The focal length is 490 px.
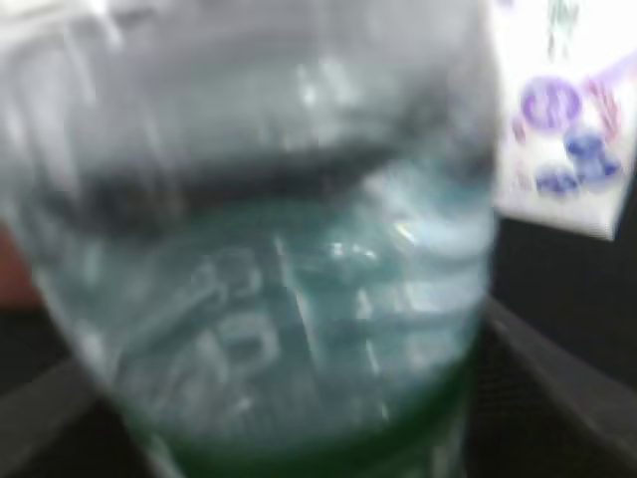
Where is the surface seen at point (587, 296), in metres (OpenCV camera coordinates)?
(0.073, 0.021, 0.135)

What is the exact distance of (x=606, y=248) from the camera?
146 millimetres

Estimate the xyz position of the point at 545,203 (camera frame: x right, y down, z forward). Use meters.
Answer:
(0.075, -0.006, 0.163)

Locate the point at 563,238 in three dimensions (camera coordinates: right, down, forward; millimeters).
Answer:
(76, 5, 153)

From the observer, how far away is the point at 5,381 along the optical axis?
0.146 meters

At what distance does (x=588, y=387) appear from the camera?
0.241 feet

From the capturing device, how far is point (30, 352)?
0.155 metres

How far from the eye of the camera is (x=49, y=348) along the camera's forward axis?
155 millimetres

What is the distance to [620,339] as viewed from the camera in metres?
0.123

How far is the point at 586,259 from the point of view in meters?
0.145

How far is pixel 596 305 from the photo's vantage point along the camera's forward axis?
13.2cm

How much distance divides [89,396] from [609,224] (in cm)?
15.0

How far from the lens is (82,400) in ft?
0.234
